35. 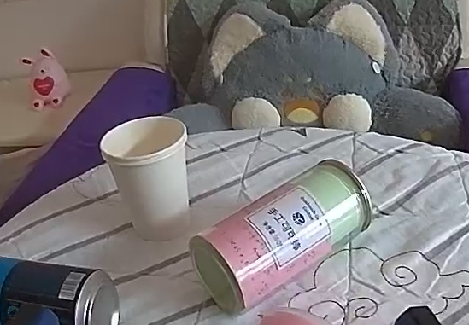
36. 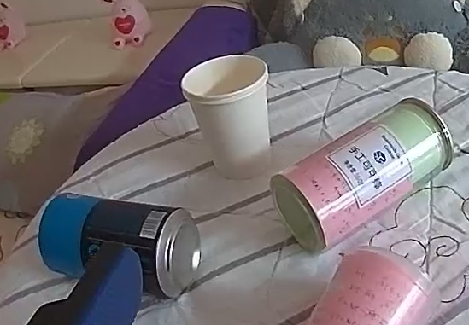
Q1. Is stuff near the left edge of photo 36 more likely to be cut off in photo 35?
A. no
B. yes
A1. B

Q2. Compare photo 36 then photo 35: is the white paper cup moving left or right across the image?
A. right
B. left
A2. B

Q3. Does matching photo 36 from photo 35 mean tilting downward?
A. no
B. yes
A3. B

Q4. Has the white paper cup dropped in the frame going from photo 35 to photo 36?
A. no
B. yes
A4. A

